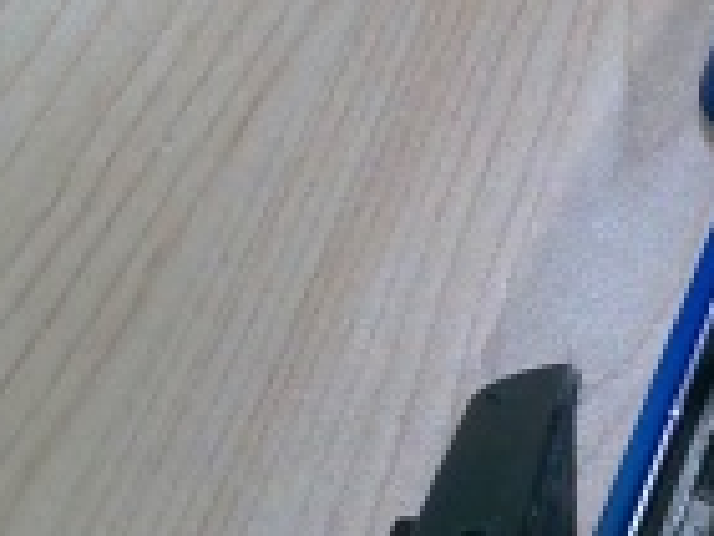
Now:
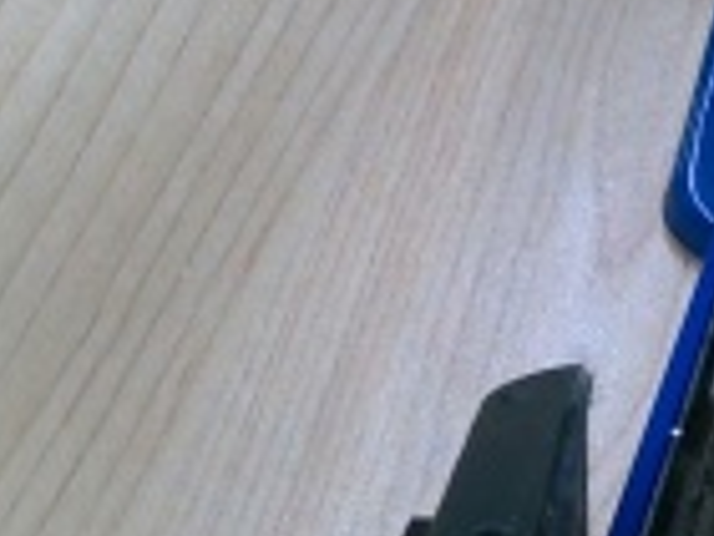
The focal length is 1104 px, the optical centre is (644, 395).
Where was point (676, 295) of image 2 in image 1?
[709, 191]
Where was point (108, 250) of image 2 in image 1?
[79, 120]
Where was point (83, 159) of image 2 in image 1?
[58, 22]
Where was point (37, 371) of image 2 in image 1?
out of view
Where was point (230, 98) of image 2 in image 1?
out of view
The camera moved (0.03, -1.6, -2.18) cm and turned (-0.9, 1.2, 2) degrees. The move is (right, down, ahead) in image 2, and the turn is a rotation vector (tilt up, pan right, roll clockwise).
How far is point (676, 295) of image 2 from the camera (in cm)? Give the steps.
Match in image 1: (709, 191)
Lens distortion: small
Corrected for the turn = (709, 191) rotated by (0.9, -1.2, -2) degrees = (679, 171)
Shift in y = 171 − 295 = -124 px
Pixels from centre = 171 − 395 = -224 px
Depth = (focal length × move down − pixels from centre × move ahead) / shift = (1104 × (-1.6) − (-224) × (-2.18)) / (-124) = (-1766.4 − 488.32) / (-124) = -2254.72 / (-124) = 18.2 cm
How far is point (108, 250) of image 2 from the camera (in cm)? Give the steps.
Match in image 1: (79, 120)
Lens distortion: small
Corrected for the turn = (79, 120) rotated by (0.9, -1.2, -2) degrees = (37, 119)
Shift in y = 119 − 250 = -131 px
Pixels from centre = 119 − 395 = -276 px
Depth = (focal length × move down − pixels from centre × move ahead) / shift = (1104 × (-1.6) − (-276) × (-2.18)) / (-131) = (-1766.4 − 601.68) / (-131) = -2368.08 / (-131) = 18.1 cm
